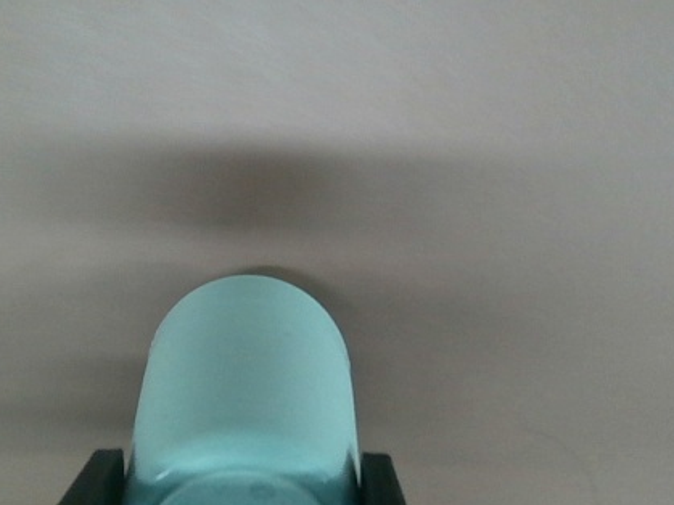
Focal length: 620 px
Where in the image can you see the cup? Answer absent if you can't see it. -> (243, 402)
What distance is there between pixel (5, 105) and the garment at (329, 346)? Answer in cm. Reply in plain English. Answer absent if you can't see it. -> absent
